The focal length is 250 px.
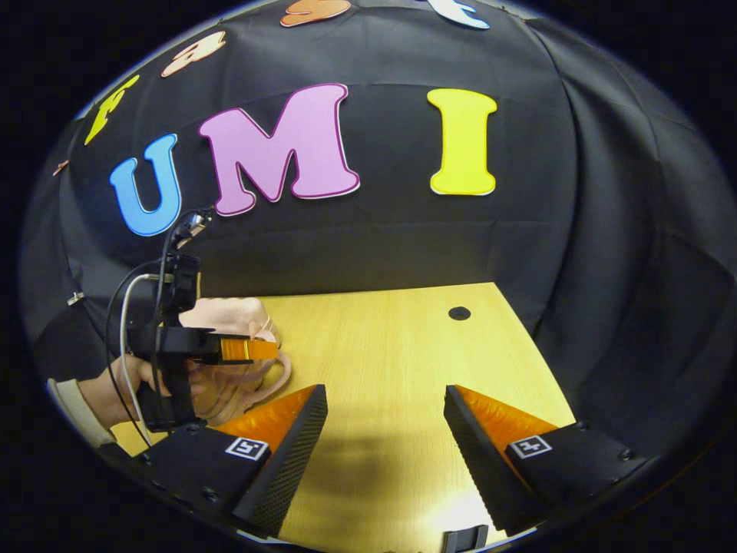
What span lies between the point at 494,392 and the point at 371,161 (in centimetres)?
56.8

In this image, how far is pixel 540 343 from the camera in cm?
71.0

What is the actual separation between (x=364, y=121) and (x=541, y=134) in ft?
1.535

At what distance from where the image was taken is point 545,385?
319mm

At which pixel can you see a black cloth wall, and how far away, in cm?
[385,238], 59.0 cm

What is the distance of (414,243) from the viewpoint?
600 mm

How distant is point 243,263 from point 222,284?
141 millimetres

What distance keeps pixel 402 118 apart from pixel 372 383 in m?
0.616

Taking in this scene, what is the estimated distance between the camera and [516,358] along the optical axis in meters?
0.402

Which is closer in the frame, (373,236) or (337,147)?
(337,147)

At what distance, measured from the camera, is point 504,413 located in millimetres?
90

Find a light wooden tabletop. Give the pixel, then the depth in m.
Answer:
(393, 361), 0.468 m

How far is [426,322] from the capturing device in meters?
0.565

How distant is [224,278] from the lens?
26.08 inches

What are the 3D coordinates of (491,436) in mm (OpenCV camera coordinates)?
(51, 76, 72)

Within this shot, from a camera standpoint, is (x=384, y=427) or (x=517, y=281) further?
(x=517, y=281)

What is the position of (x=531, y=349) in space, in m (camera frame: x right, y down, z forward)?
(0.339, 0.170, 0.411)

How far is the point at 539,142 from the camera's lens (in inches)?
17.15

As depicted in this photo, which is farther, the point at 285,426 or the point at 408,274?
the point at 408,274
